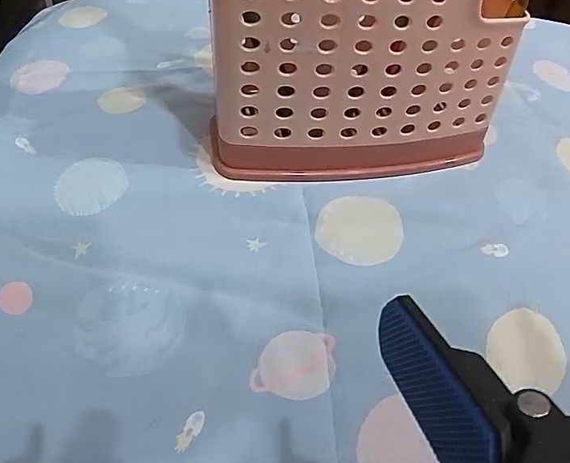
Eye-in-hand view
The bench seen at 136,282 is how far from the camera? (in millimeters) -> 244 millimeters
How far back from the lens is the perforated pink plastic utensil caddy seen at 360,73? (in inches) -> 9.8 inches
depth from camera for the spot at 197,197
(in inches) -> 11.1 inches
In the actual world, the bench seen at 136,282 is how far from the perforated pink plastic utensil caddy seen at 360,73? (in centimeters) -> 15.9 centimeters
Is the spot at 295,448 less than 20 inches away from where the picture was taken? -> Yes
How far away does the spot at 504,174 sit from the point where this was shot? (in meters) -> 0.315 meters
